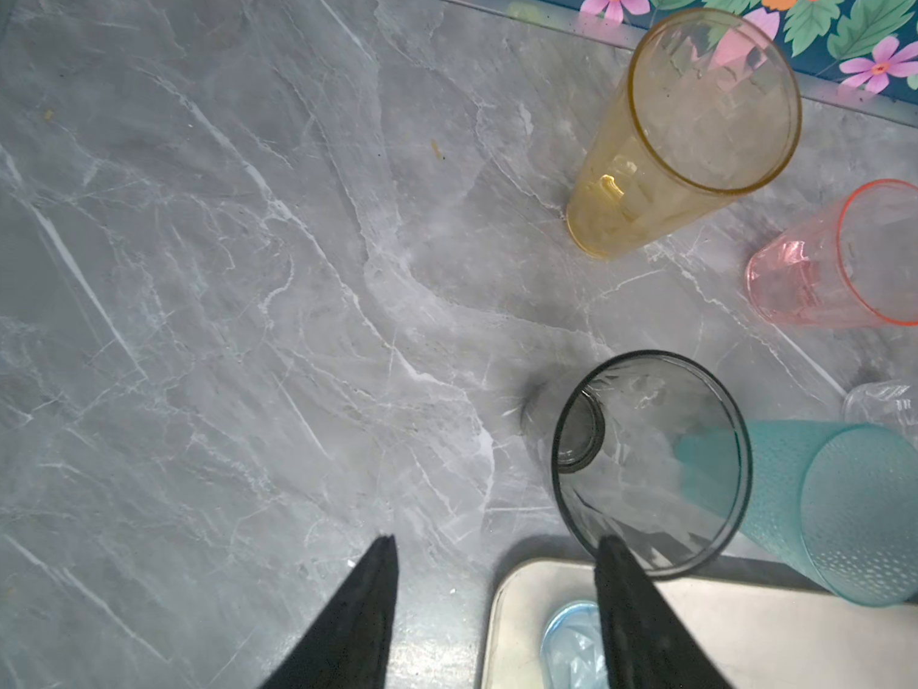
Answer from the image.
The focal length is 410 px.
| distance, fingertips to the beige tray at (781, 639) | 13.1 inches. |
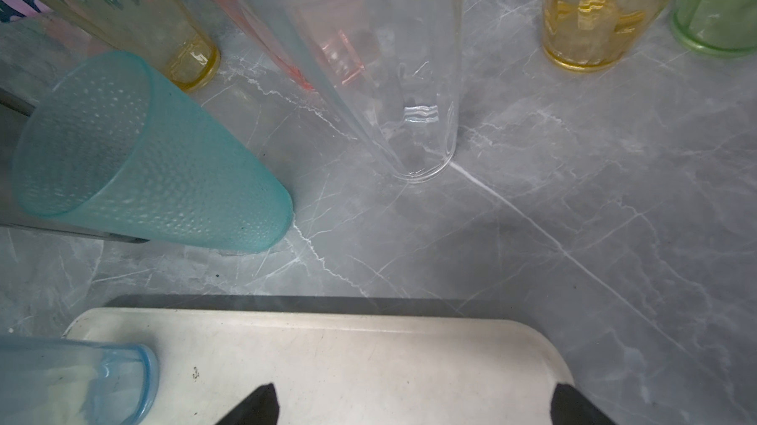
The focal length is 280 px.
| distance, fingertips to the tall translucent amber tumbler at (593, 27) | 8.7 inches. |
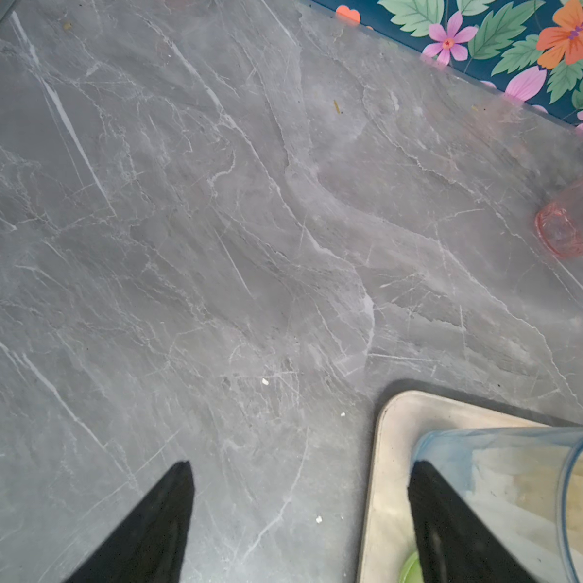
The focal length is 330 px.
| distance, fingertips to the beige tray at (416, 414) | 8.6 inches. |
